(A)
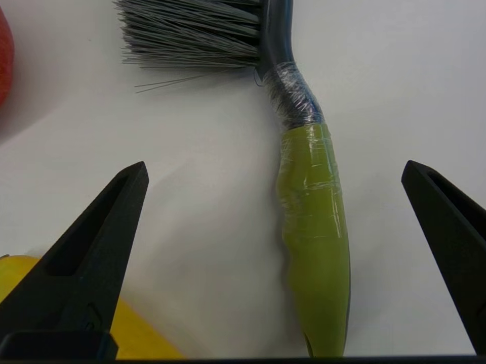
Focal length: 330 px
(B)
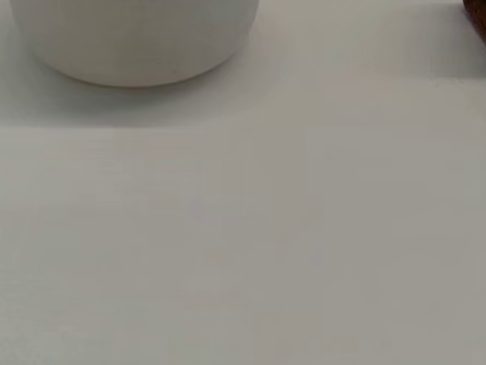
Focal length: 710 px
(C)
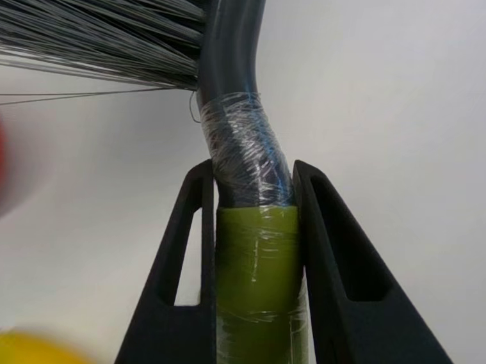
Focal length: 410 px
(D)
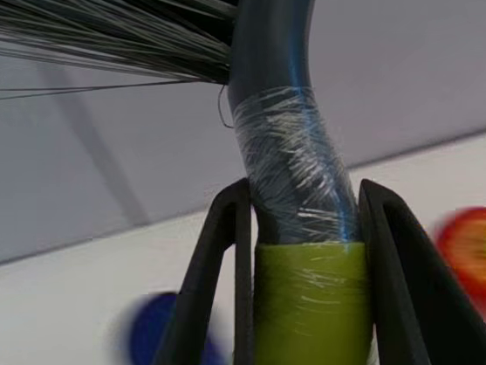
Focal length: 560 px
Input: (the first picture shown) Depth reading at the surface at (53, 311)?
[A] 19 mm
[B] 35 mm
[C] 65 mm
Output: C
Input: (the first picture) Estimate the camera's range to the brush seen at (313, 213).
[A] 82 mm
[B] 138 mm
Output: B
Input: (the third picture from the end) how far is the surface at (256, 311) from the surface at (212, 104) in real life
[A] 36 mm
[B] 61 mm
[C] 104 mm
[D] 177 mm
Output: C
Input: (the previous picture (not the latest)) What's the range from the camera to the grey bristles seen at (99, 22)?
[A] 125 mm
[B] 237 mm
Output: A
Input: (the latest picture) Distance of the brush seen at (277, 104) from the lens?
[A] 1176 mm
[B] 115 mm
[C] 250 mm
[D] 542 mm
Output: B
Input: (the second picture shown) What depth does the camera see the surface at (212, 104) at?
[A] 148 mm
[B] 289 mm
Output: B
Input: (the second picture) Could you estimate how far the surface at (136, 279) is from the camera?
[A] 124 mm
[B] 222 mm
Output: B
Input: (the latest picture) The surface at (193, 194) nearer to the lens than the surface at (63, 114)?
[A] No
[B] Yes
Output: A
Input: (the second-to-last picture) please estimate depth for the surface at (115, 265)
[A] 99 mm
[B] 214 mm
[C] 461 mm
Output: B
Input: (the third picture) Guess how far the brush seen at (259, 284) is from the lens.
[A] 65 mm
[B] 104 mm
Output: B
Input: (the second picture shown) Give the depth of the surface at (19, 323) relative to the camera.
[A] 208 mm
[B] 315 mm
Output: A
